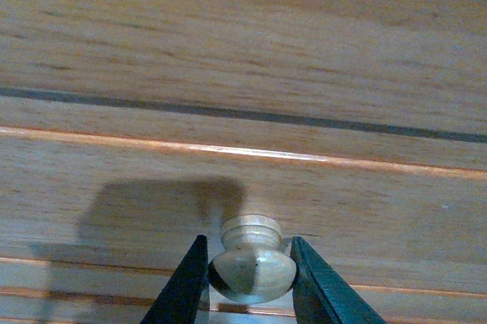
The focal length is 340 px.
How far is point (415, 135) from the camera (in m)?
0.070
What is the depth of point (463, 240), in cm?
10.0
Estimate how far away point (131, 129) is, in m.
0.071
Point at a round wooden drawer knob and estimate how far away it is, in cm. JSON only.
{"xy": [252, 269], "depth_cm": 8.3}
